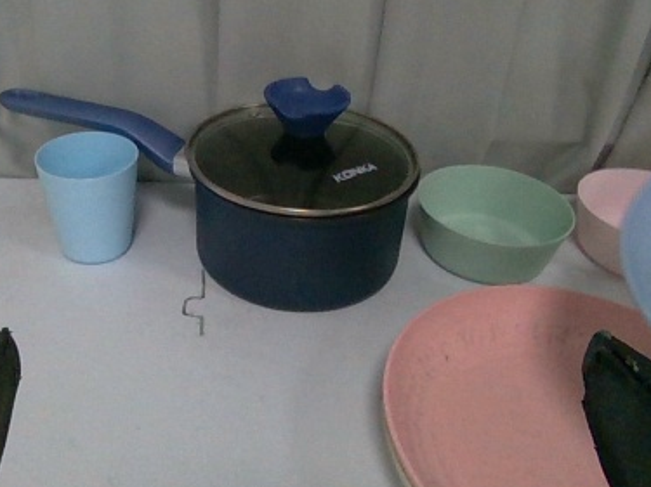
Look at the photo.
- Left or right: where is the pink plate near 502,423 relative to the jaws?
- right
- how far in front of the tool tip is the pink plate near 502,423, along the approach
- 0.203 m
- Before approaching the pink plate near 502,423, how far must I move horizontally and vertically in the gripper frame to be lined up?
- 0.154 m right; 0.250 m down
